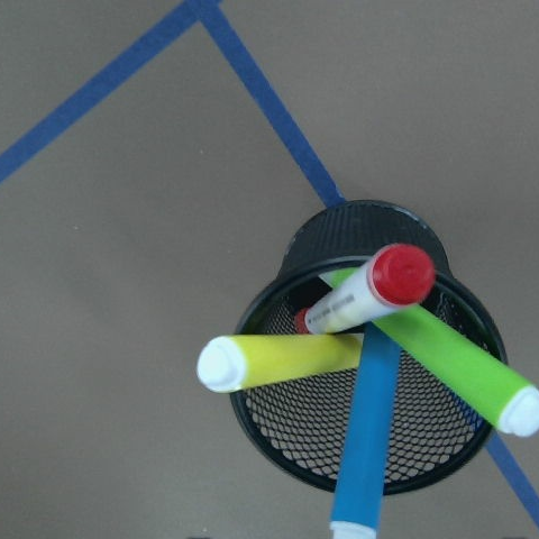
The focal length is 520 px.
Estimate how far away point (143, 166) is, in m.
0.249
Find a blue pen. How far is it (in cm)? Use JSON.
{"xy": [359, 483], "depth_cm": 16.6}
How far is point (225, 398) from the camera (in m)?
0.287
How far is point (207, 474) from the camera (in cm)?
30.5
